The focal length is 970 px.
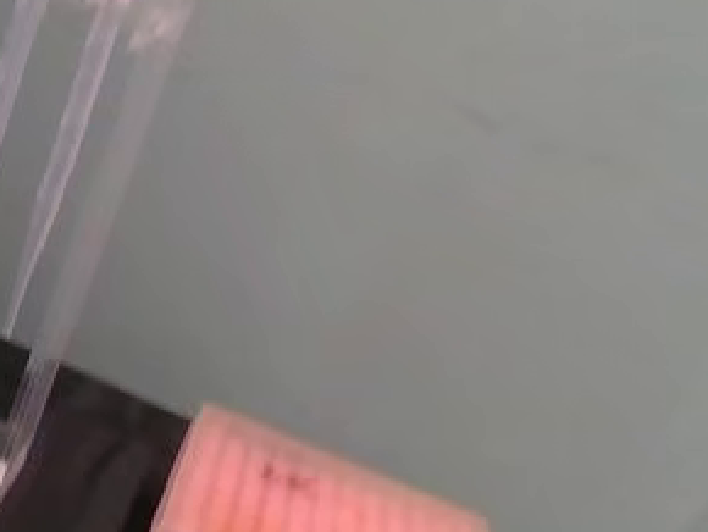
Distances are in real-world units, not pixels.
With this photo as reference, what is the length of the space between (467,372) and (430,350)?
0.114ft

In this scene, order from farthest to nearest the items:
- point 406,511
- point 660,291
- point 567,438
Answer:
point 567,438
point 660,291
point 406,511

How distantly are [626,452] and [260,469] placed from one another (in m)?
0.544

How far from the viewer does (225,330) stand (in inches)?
30.00

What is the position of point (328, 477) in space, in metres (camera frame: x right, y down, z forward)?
(-0.009, 0.074, 0.340)

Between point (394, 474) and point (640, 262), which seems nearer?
point (640, 262)

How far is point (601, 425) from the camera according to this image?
31.30 inches

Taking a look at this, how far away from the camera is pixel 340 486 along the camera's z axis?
13.37 inches

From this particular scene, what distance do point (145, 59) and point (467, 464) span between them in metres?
0.587

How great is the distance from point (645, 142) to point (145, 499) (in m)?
0.471

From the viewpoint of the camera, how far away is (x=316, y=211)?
0.723 metres

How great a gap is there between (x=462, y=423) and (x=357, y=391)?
0.089 metres

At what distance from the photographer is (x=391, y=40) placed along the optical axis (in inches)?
26.64

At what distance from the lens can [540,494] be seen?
2.700ft

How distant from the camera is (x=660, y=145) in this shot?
704 mm

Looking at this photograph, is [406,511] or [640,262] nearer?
[406,511]

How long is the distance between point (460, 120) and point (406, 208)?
0.241 feet

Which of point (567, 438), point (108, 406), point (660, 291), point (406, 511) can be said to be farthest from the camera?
point (567, 438)

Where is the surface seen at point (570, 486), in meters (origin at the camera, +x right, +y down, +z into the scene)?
(0.174, 0.182, 0.819)

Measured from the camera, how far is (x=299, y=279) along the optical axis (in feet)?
2.443

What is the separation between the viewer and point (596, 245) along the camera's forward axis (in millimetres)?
734

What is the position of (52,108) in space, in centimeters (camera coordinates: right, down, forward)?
(-22.4, -11.8, 69.6)

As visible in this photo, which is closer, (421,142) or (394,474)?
(421,142)
